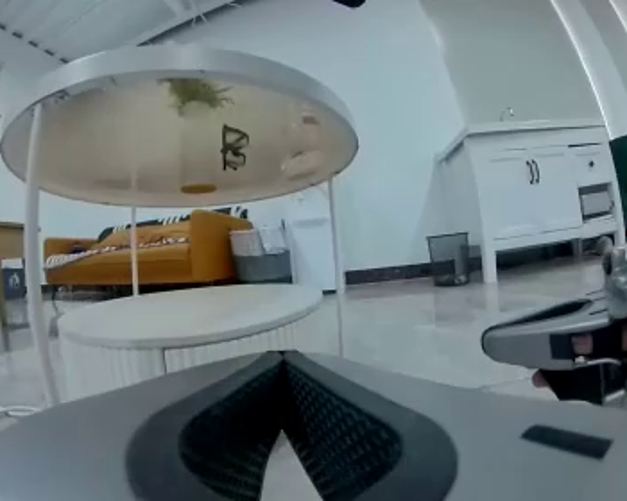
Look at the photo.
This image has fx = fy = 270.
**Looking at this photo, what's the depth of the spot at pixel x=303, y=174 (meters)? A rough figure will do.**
0.56

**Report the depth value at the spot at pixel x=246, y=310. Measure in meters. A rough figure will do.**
0.36

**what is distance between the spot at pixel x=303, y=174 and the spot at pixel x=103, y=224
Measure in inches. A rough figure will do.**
109

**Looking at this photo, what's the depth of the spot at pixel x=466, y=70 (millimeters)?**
1834

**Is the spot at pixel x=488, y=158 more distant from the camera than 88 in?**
Nope.

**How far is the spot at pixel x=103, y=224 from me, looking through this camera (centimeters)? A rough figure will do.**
231

